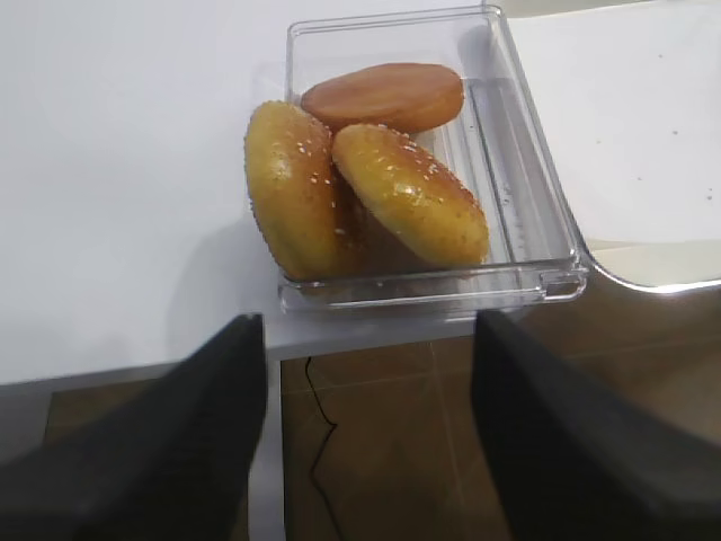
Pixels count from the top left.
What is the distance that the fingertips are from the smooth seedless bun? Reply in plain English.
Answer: The gap is 21.8 centimetres.
